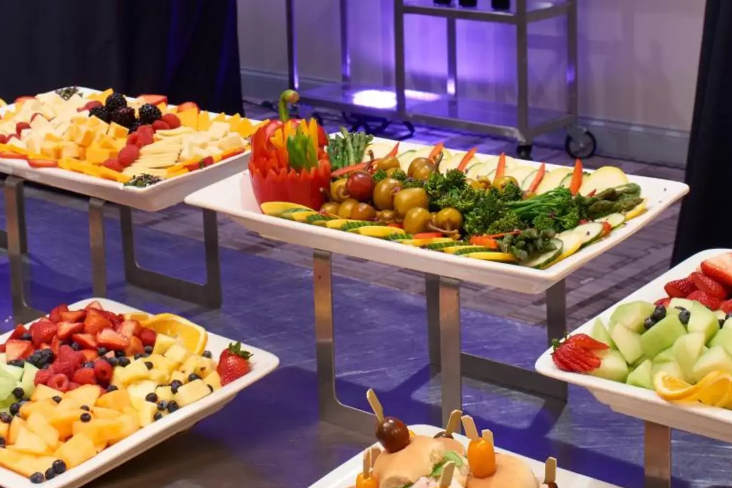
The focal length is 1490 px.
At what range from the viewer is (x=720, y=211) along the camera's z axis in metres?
3.03

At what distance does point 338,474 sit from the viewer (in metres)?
1.42

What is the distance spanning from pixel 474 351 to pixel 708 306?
1.53 feet

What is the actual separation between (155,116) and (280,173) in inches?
21.5

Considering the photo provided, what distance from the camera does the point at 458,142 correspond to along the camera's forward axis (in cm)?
545

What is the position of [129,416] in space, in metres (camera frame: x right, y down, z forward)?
(-0.25, 0.18, 1.57)

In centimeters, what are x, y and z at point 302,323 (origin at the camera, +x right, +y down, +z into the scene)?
(-9, 11, 208)

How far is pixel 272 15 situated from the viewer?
6.26 metres

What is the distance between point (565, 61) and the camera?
5318 mm

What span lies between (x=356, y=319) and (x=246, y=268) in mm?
316

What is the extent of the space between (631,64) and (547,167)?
337 centimetres

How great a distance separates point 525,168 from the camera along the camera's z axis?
1880 millimetres

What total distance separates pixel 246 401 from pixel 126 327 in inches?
6.7

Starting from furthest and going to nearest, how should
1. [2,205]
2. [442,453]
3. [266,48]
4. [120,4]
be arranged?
[266,48] → [120,4] → [2,205] → [442,453]

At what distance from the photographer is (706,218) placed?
3.04 metres

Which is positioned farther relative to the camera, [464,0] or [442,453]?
[464,0]

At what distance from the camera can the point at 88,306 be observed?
186cm

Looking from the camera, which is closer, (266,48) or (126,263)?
(126,263)

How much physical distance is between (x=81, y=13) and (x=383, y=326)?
2.79 meters

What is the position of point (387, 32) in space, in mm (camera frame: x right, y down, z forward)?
(87, -835, 5868)

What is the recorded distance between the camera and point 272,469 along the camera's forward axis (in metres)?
1.61

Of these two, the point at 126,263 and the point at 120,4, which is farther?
the point at 120,4

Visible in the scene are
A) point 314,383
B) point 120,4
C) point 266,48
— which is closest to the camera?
point 314,383
